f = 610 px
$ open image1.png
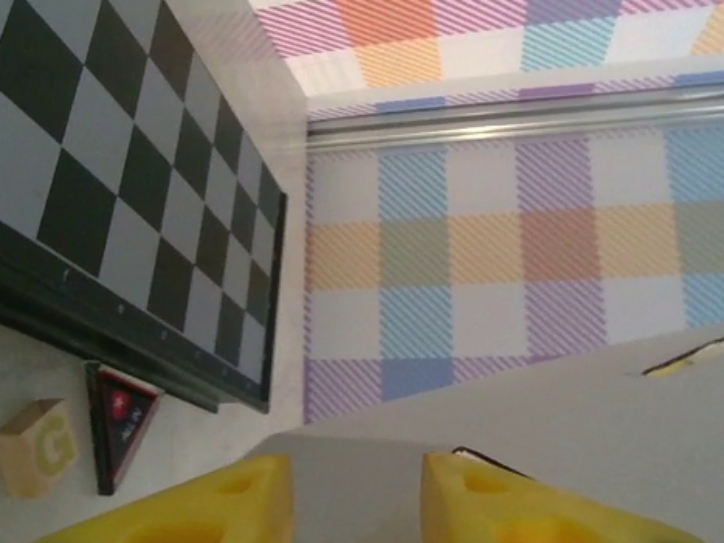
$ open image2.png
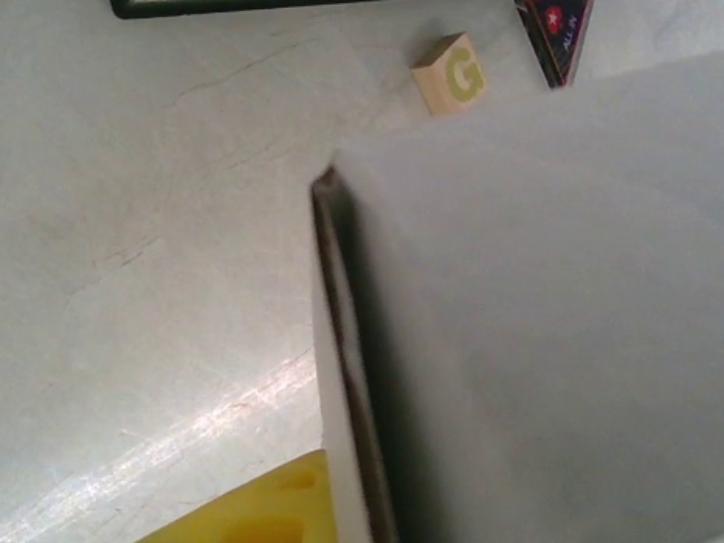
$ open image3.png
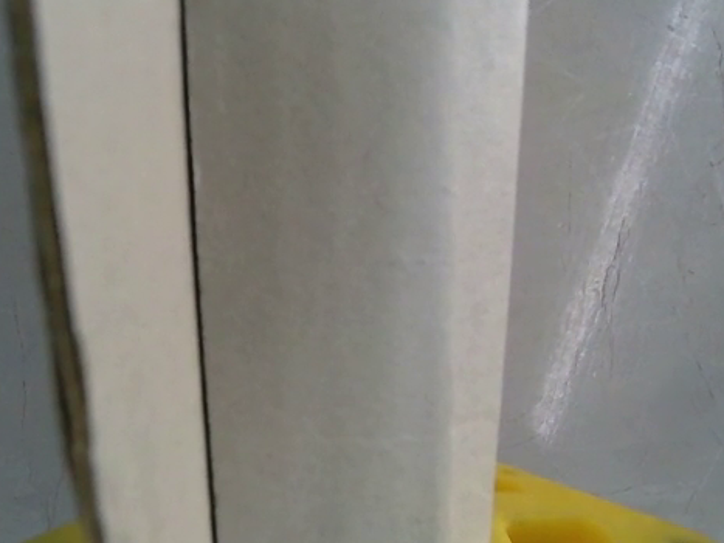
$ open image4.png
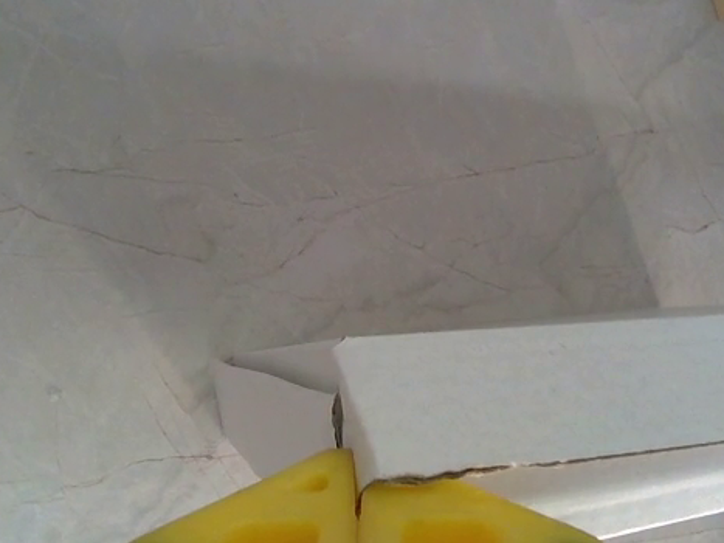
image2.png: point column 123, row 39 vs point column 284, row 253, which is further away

It would be point column 284, row 253.

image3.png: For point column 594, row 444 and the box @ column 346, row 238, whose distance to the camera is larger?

The farther one is point column 594, row 444.

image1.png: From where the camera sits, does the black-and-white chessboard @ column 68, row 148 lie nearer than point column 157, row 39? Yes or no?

Yes.

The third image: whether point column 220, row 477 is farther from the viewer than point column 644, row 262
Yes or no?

No.

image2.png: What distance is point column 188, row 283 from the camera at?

23.1 centimeters from the camera.

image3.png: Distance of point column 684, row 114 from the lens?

Approximately 17.3 centimeters.

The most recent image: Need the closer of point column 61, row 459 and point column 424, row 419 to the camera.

Point column 424, row 419.

